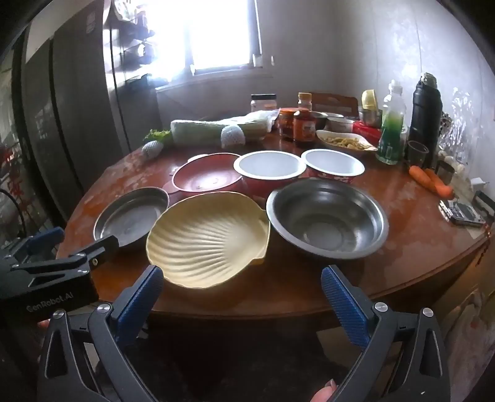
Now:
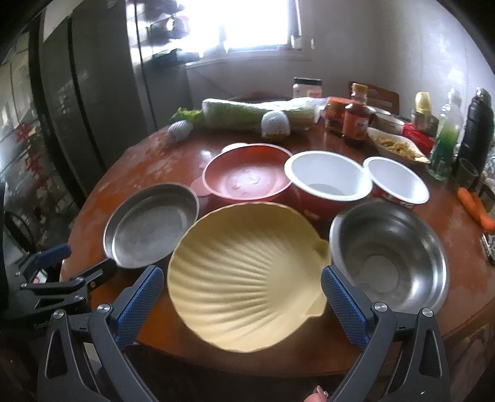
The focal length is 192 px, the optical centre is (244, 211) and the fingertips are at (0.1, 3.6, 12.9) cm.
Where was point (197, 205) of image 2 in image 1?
[168, 200]
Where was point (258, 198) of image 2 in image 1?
[215, 189]
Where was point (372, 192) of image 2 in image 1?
[306, 172]
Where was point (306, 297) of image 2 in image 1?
[253, 252]
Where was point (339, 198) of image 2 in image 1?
[274, 178]
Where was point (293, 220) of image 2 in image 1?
[242, 202]
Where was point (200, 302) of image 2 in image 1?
[172, 264]
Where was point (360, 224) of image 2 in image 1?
[299, 198]
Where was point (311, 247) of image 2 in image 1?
[257, 218]
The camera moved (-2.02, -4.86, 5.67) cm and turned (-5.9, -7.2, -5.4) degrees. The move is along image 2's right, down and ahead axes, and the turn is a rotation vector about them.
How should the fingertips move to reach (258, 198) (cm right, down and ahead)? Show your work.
Match in image 1: (215, 189)
Lens distortion: small
With the camera's turn undone = (215, 189) rotated by (5.9, 7.2, 5.4) degrees = (242, 167)
Shift in y = 167 − 198 = -31 px
Pixels from centre = 167 − 211 = -44 px
Depth = (focal length × move down − pixels from centre × move ahead) / shift = (192 × (-4.86) − (-44) × 5.67) / (-31) = (-933.12 − (-249.48)) / (-31) = -683.64 / (-31) = 22.1 cm
Right of the camera = (x − centre x) × depth / focal length = (258 − 244) × 22.1 / 192 = 1.6 cm
Down from the camera = (y − centre y) × depth / focal length = (198 − 211) × 22.1 / 192 = -1.5 cm
From the fingertips = (right, down, depth) − fingertips = (1.6, -1.5, 22.1) − (0.1, 3.6, 12.9) = (1.5, -5.1, 9.2) cm
Between the fingers? no
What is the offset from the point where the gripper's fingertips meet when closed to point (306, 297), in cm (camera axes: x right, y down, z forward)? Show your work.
Match in image 1: (253, 252)
Lens distortion: too large to triangulate
Depth by eye ≈ 14.5 cm
Right of the camera ≈ 5.3 cm
Down from the camera ≈ 7.3 cm
From the fingertips = (right, down, depth) − fingertips = (5.3, 7.3, 14.5) − (0.1, 3.6, 12.9) = (5.2, 3.7, 1.6) cm
Between the fingers? no
